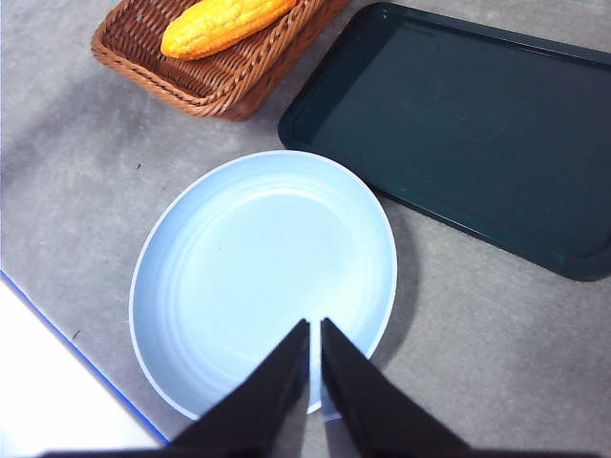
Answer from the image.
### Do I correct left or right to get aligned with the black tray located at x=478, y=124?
The black tray lies to the gripper's right.

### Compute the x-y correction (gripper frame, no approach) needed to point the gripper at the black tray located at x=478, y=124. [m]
The in-plane displacement from the gripper axis to the black tray located at x=478, y=124 amounts to 0.120 m to the right and 0.028 m up.

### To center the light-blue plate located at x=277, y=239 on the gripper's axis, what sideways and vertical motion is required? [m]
The sideways and vertical offset from the gripper's axis to the light-blue plate located at x=277, y=239 is 0.028 m to the left and 0.056 m down.

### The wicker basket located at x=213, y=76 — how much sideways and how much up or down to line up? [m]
In the wrist camera view, aligning the jaws with the wicker basket takes a move of 0.094 m to the left and 0.058 m up.

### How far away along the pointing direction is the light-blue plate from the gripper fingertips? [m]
Projected onto the approach axis, the distance from the fingertips to the light-blue plate comes to 0.203 m.

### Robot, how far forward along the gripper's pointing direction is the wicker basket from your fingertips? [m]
Only counting the approach direction, the wicker basket is forward of the fingertip plane by 0.328 m.

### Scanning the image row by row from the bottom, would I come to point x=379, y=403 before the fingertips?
Yes.

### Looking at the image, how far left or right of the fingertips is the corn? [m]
The lateral move that lines the hand up with the corn is 0.092 m to the left.

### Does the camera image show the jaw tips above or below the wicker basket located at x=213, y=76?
In the camera image, the jaw tips are below the wicker basket located at x=213, y=76.

